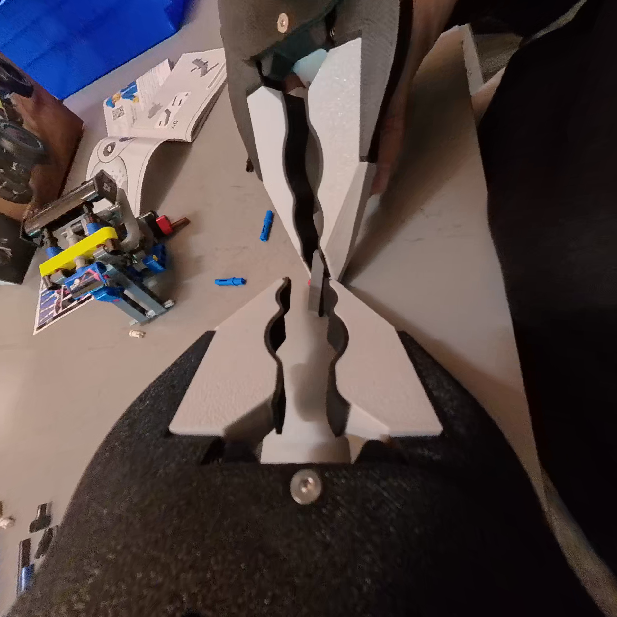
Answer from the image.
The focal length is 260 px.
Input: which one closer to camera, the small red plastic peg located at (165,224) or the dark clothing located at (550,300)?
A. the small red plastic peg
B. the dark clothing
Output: B. the dark clothing
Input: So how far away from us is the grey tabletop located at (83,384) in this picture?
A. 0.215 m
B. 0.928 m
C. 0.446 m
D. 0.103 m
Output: A. 0.215 m
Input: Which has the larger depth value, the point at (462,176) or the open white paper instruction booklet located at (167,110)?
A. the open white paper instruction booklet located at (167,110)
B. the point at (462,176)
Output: A. the open white paper instruction booklet located at (167,110)
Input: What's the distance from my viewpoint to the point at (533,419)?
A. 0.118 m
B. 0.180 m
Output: A. 0.118 m
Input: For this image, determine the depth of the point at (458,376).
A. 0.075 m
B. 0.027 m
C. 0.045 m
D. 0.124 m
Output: D. 0.124 m
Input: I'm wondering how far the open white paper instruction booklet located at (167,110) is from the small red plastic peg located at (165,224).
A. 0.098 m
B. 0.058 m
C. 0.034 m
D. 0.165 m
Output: D. 0.165 m
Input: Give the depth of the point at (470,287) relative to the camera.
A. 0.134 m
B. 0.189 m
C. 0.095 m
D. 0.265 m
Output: A. 0.134 m
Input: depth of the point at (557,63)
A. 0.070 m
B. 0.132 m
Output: B. 0.132 m
